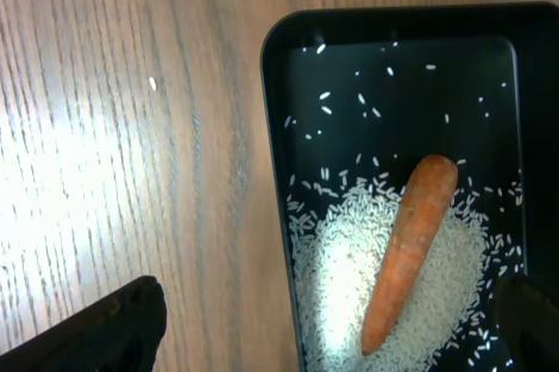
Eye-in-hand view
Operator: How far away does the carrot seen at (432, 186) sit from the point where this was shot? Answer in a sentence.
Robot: From the viewpoint of this photo, the carrot seen at (432, 186) is 223 mm away.
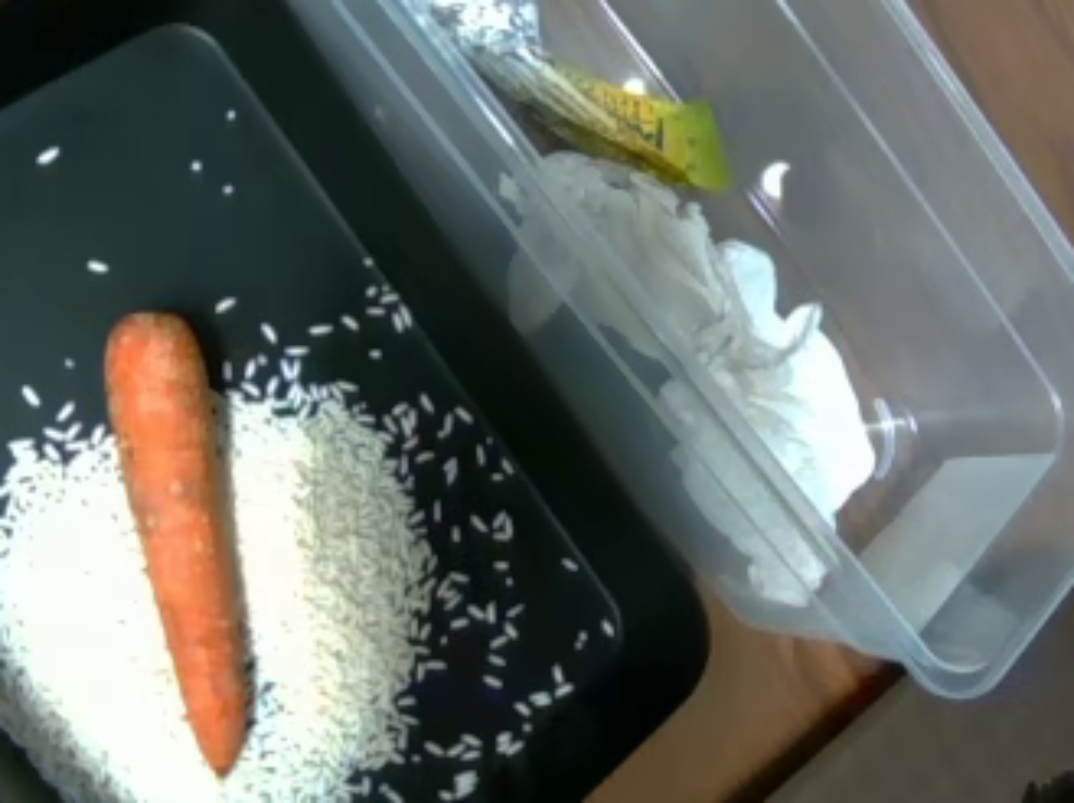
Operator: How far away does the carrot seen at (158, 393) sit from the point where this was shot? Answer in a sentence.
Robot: From the viewpoint of this photo, the carrot seen at (158, 393) is 287 mm away.
